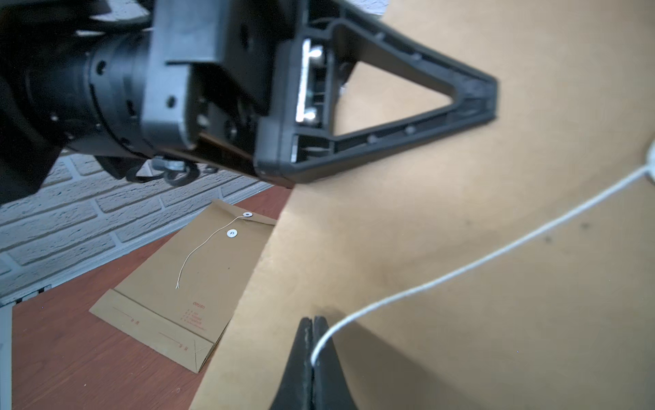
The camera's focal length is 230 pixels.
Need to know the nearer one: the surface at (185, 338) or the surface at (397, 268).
surface at (397, 268)
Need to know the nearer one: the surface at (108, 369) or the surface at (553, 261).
surface at (553, 261)
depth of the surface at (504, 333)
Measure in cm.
9.1
